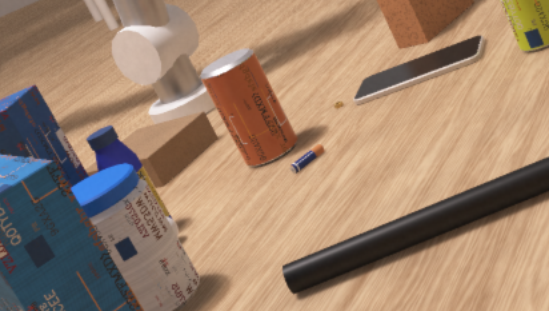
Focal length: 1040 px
How far from pixel 293,99 is pixel 221,111? Measure in mm. Reply in plain English. A straight line from pixel 221,111 to pixel 293,99 would be 229 mm long.
Find the depth of pixel 293,99. Measure in mm. Reply in plain English. The camera's distance to pixel 293,99 comes out to 1383 mm.
How far is pixel 221,111 from me, looking through this camera? Measure in mm. Reply in plain English. The camera sees pixel 221,111 at a depth of 1171 mm.
How far is pixel 123,215 from where the picture was taken? Measure in mm. Reply in plain English. Measured from the camera, pixel 123,215 is 891 mm away.
Say which is nearer to the lens: pixel 380,235 or pixel 432,54. Reply in plain English. Between pixel 380,235 and pixel 432,54, the lens is nearest to pixel 380,235.
